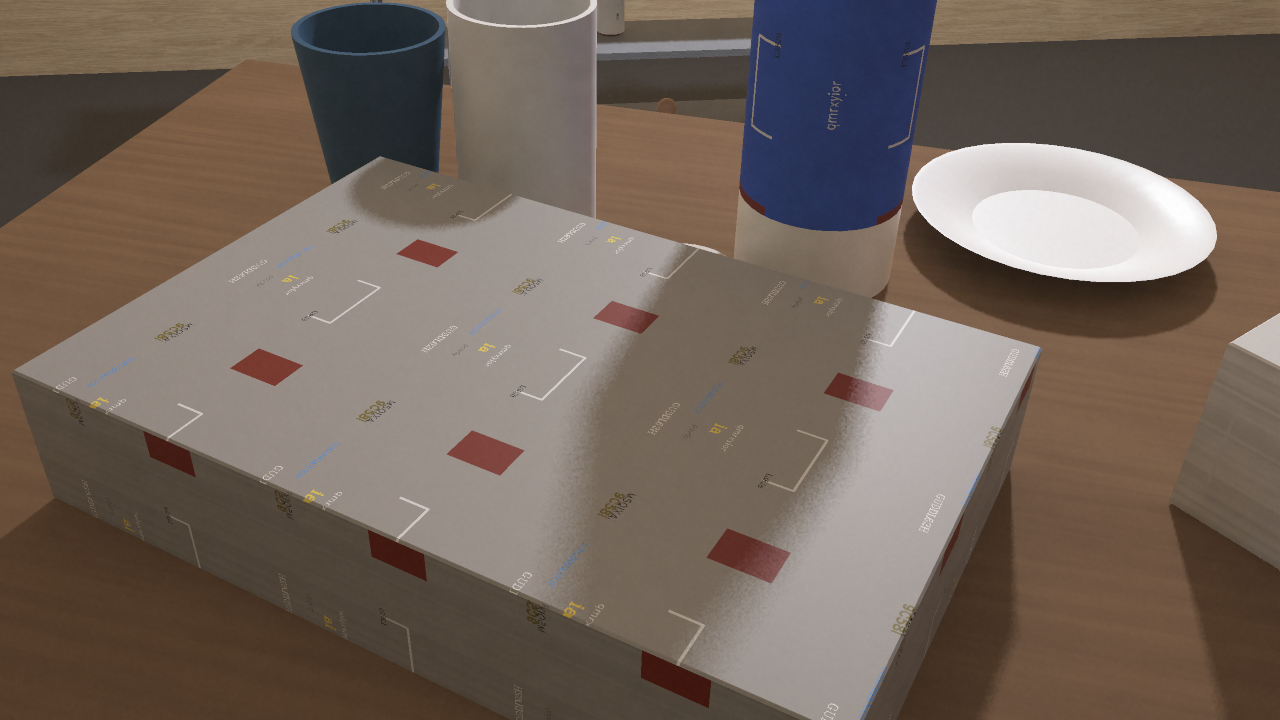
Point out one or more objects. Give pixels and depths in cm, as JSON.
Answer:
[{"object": "plate", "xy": [1064, 212], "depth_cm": 62.5}, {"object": "box", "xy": [546, 453], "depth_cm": 37.1}]

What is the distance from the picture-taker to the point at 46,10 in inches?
112.78

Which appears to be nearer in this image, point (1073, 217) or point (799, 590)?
point (799, 590)

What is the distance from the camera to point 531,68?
0.53 metres

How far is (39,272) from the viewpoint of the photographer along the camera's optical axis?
21.98 inches

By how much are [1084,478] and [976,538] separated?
66mm

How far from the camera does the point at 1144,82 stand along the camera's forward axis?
121.93 inches

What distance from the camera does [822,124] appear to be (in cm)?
50.0

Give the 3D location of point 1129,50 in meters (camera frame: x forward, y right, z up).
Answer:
(3.286, 1.348, 0.852)

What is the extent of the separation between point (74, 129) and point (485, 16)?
8.098 feet

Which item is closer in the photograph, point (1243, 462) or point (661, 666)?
point (661, 666)

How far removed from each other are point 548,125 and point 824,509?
0.27 meters

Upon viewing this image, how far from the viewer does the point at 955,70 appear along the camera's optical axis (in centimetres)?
313.2

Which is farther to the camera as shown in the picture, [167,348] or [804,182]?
[804,182]

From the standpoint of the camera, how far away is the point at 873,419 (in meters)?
0.39

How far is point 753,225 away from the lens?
54.7 centimetres

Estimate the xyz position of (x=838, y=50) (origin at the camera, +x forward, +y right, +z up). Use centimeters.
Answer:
(48.1, 8.0, 12.5)

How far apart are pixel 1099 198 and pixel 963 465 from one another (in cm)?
32.4
